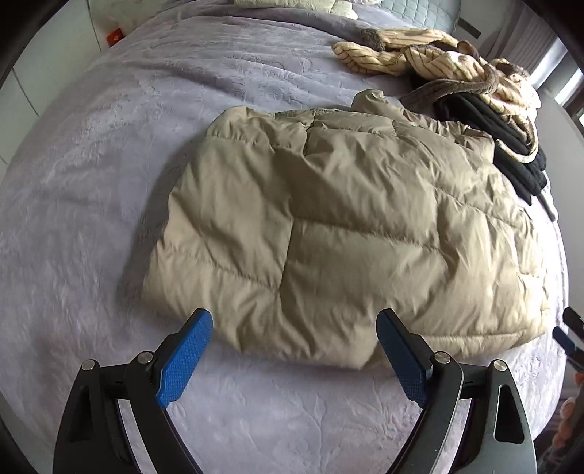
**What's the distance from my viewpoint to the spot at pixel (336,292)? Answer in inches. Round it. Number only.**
6

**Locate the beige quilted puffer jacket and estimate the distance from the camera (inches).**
(347,233), 6 inches

